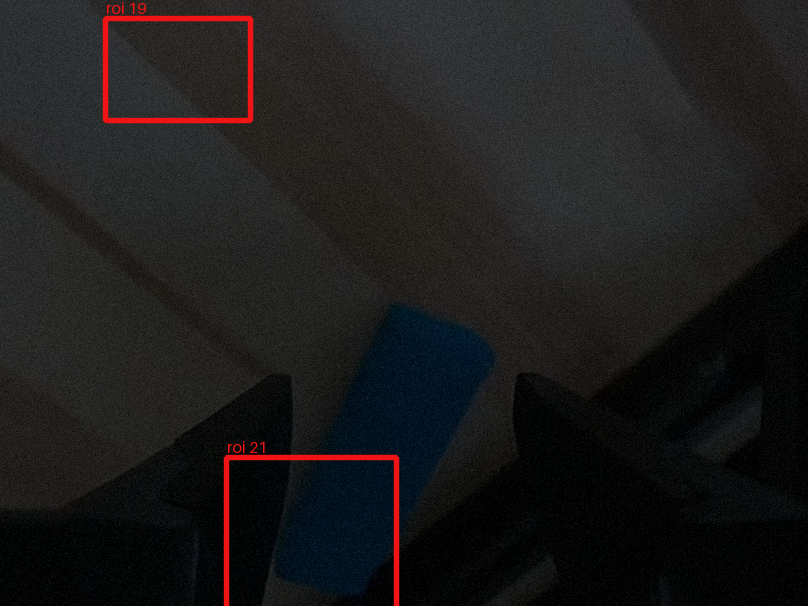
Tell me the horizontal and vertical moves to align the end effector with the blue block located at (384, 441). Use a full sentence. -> Centering the claw on the blue block located at (384, 441) means moving it 0.0 centimetres to the left and 3.1 centimetres down.
